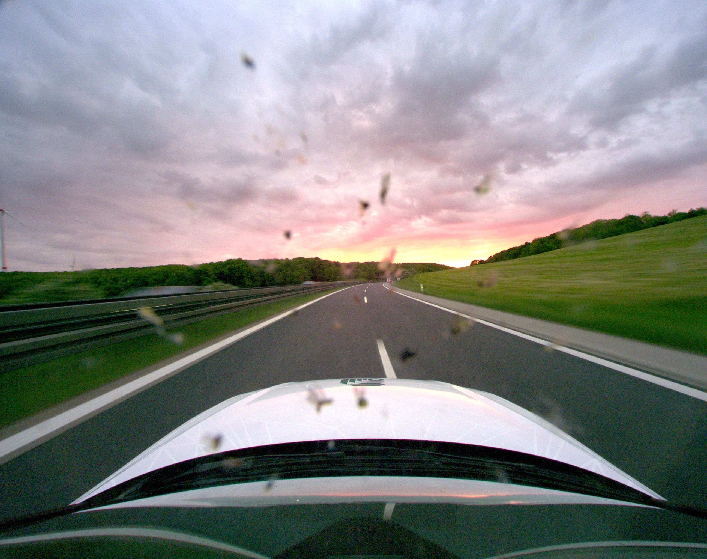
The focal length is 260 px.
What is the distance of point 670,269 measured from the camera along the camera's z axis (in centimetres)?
2340

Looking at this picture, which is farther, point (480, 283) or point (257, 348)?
point (480, 283)

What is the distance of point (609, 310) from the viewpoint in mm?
8231

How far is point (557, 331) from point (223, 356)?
8.52 m

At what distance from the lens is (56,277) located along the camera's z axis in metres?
20.2

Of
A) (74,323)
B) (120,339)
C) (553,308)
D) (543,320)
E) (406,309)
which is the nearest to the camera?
(120,339)

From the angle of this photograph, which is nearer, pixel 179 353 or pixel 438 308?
pixel 179 353

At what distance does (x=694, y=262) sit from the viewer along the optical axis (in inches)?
1014

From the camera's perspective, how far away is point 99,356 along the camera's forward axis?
5.00 meters

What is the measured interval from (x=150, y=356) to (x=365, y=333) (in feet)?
15.9

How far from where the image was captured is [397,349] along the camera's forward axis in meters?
5.80

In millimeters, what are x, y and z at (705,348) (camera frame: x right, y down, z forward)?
(6906, 1386, 5259)

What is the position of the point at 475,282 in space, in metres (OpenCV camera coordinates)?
(18.34, 0.71, 41.44)

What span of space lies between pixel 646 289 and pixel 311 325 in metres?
20.9

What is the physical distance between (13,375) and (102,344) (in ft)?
3.31

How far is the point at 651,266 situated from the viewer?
2769cm

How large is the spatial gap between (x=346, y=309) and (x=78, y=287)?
74.5 ft

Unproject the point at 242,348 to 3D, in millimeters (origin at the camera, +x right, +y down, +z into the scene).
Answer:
(-2646, 1593, 6044)

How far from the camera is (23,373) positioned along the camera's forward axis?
3.91m

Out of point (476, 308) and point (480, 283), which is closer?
point (476, 308)

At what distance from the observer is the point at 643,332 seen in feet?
21.1

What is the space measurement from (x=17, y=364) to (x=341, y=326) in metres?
6.65

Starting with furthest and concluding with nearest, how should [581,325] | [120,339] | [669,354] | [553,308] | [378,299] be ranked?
[378,299]
[553,308]
[581,325]
[669,354]
[120,339]
